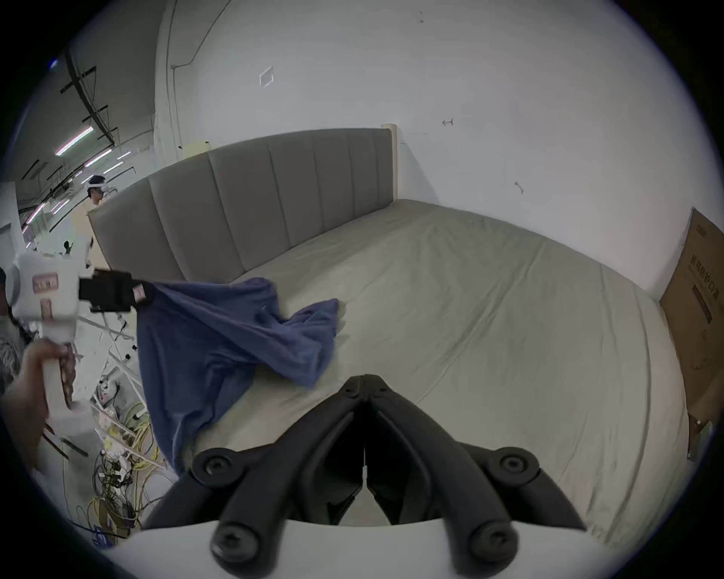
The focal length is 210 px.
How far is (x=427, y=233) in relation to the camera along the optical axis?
670 millimetres

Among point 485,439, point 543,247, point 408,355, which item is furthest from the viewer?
point 543,247

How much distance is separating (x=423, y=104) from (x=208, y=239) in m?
0.985

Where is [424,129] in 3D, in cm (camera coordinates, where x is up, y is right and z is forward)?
(72.1, 28.1, 76.4)

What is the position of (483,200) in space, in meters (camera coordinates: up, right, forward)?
(0.391, 0.531, 0.786)

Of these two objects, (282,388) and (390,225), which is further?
(390,225)

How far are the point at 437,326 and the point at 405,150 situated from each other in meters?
0.905

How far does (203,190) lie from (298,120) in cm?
118.1

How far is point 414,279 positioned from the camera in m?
0.477

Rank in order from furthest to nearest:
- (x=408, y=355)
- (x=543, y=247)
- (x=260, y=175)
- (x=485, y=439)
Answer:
(x=543, y=247) → (x=260, y=175) → (x=408, y=355) → (x=485, y=439)

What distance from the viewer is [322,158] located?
615mm

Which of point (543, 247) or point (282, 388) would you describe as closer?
point (282, 388)

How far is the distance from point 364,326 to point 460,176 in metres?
0.821

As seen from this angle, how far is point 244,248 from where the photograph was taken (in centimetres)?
54.3

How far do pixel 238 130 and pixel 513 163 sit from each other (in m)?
2.425

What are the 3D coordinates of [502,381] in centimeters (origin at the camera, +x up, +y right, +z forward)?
(-14.1, 21.6, 26.5)

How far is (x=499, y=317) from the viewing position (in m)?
0.364

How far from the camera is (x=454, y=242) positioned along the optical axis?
0.613m

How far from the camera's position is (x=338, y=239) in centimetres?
67.6

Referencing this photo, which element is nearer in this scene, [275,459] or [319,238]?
[275,459]

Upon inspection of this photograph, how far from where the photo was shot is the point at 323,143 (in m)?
0.592

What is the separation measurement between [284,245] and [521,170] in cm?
93.8

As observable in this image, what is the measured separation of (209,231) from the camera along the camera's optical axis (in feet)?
1.459
